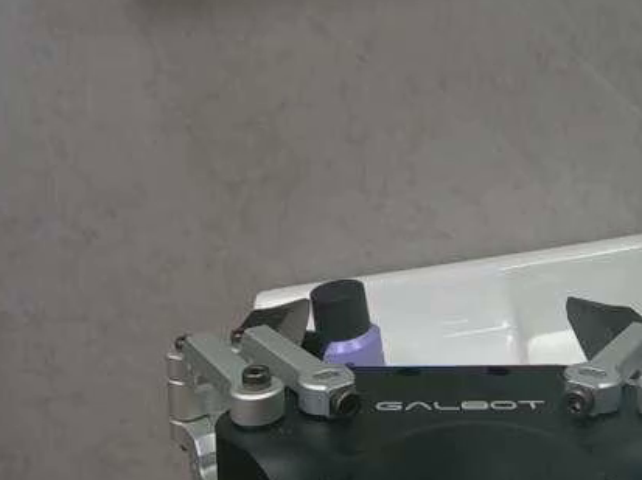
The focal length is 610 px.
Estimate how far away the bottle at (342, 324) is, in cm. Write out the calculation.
Physical size: about 3.3 cm
Edge pixels: (316, 329), (371, 320)
Size in the image = sqrt((371 - 316)^2 + (329 - 320)^2) = 56 px
Depth = focal length * physical size / size in the image = 610 * 3.3 / 56 = 35.9 cm
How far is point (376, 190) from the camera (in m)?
0.524
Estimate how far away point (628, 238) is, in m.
0.536
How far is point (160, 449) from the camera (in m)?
0.574
